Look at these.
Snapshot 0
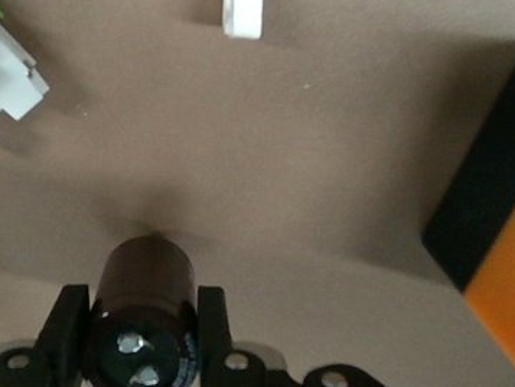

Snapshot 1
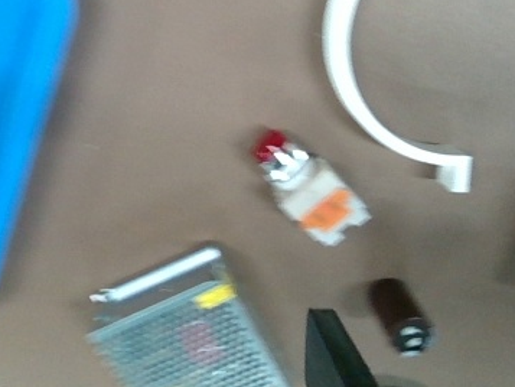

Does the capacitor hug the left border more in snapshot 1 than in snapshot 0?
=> no
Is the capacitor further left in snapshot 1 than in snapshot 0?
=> no
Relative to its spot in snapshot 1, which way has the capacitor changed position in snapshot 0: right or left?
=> left
